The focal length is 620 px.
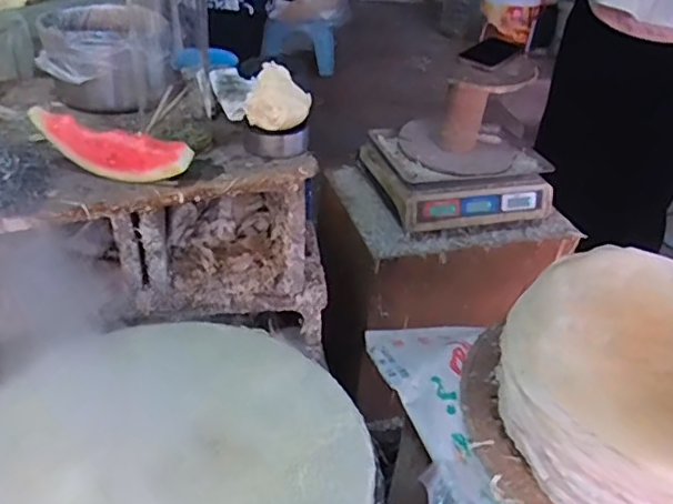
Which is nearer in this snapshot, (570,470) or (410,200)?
(570,470)

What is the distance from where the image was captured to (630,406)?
636 millimetres

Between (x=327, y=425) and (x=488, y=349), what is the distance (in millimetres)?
377

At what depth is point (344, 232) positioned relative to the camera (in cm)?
125.5

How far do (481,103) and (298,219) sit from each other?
0.57 metres

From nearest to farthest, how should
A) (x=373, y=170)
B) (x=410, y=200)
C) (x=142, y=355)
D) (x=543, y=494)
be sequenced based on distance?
(x=142, y=355) → (x=543, y=494) → (x=410, y=200) → (x=373, y=170)

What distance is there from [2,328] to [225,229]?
0.29 meters

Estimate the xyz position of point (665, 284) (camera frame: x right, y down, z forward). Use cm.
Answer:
(42.5, 4.2, 80.7)

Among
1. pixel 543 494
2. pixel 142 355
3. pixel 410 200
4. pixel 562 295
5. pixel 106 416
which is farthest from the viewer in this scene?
pixel 410 200

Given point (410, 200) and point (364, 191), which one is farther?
point (364, 191)

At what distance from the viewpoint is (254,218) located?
0.86 metres

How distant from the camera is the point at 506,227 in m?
1.29

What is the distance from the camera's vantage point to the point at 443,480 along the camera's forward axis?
701 millimetres

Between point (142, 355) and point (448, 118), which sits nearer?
point (142, 355)

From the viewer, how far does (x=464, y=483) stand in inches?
27.66

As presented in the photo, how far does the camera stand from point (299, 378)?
0.62 metres

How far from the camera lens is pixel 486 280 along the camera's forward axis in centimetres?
129.7

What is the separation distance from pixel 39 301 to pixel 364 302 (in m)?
0.65

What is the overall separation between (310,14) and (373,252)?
1597 mm

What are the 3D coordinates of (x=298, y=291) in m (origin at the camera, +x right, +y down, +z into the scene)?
(-0.050, 0.052, 0.821)

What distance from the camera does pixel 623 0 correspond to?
1207 mm

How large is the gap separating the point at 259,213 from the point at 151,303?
0.19 metres

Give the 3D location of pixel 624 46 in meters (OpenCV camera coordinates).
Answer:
(0.608, -0.434, 1.317)
